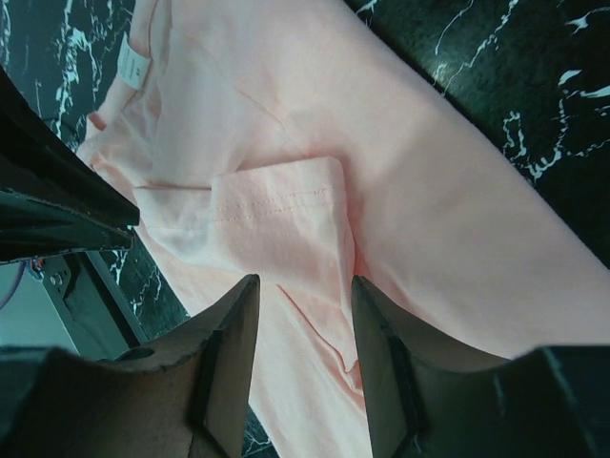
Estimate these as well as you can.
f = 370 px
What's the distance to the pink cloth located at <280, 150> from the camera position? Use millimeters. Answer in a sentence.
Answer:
Looking through the camera, the pink cloth located at <280, 150> is about 195 millimetres away.
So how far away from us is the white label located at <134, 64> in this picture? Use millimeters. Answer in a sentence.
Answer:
Looking through the camera, the white label located at <134, 64> is about 254 millimetres away.
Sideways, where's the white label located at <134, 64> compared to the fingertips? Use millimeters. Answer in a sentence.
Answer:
Seen from the wrist camera, the white label located at <134, 64> is offset from the fingertips by 117 millimetres left.
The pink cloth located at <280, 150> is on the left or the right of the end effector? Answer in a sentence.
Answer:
Relative to the gripper, the pink cloth located at <280, 150> is on the left.
